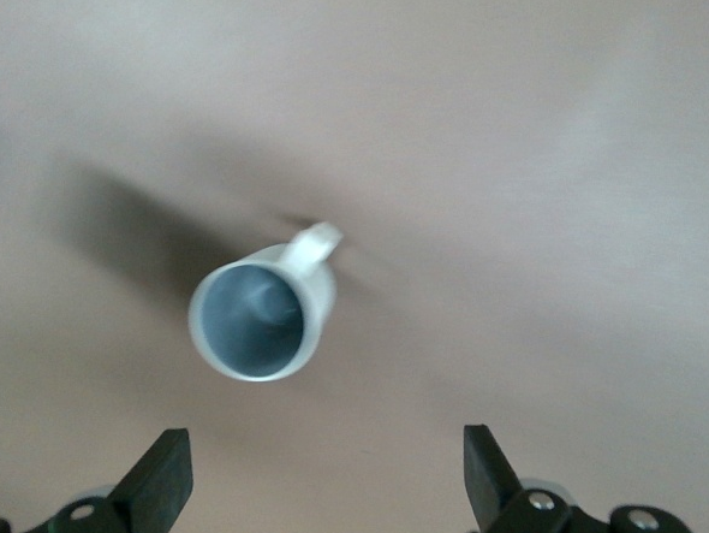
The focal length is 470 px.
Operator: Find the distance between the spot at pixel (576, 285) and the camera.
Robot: 36.9 centimeters
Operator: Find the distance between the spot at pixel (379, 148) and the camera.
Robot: 36.5 centimeters
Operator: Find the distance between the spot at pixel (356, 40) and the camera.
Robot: 35.0 centimeters
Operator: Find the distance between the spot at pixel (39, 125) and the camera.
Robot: 39.3 centimeters
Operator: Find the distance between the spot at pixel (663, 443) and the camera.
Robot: 38.6 centimeters
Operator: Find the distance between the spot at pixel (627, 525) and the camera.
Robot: 9.4 centimeters
